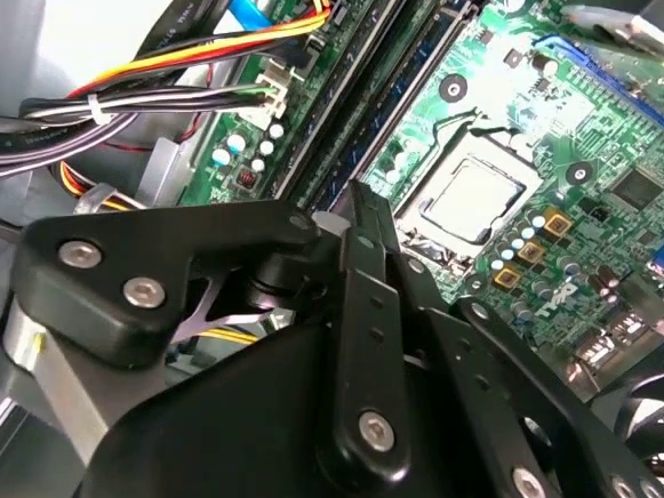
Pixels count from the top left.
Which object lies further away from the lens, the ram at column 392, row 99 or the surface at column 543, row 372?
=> the ram at column 392, row 99
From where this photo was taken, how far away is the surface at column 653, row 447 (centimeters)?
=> 19.2 centimeters
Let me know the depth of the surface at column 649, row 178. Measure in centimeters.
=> 21.0 centimeters
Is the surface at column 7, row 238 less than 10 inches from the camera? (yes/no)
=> yes
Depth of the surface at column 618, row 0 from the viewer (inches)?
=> 4.9 inches
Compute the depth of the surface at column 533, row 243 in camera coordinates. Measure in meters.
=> 0.223 meters
